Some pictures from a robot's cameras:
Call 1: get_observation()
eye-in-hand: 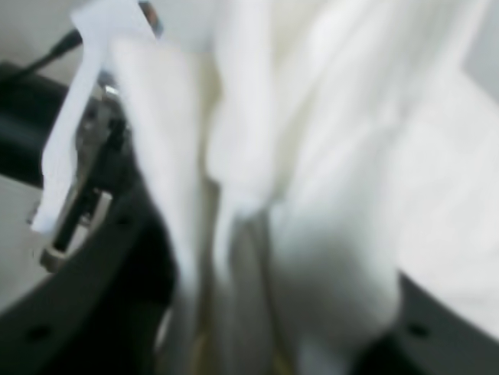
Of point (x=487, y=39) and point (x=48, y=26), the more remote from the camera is point (x=48, y=26).
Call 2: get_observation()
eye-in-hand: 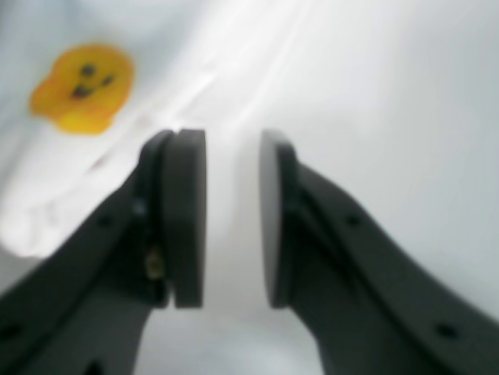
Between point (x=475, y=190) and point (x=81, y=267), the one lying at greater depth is point (x=475, y=190).
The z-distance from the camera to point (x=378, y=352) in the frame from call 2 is 2.6 in.
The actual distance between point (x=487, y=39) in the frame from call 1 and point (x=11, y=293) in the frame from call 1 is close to 14.5 in.
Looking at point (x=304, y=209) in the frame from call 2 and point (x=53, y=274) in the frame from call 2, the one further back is point (x=304, y=209) in the frame from call 2.
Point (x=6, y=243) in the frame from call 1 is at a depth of 13.3 in.
